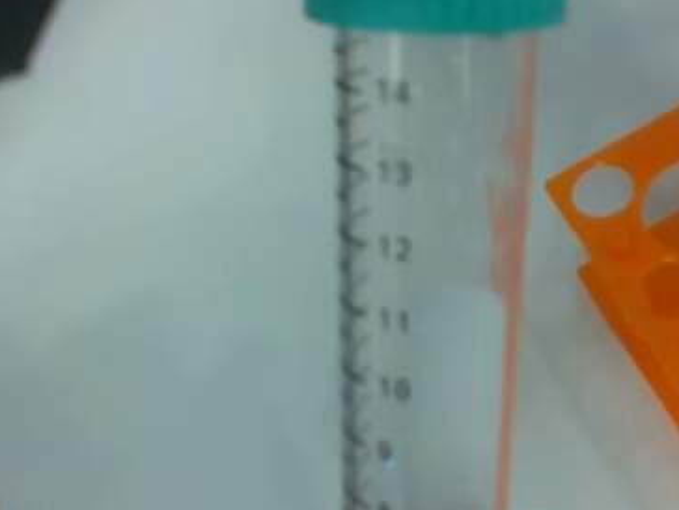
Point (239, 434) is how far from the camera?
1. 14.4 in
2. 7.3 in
1. 14.4 in
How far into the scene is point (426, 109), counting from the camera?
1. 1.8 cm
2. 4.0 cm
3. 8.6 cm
3. 8.6 cm
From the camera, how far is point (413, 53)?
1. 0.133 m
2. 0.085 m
2. 0.085 m
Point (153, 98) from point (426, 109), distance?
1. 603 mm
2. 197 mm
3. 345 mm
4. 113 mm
3. 345 mm
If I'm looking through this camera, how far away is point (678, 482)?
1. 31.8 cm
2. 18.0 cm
1. 31.8 cm
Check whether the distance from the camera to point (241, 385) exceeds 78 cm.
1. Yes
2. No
2. No
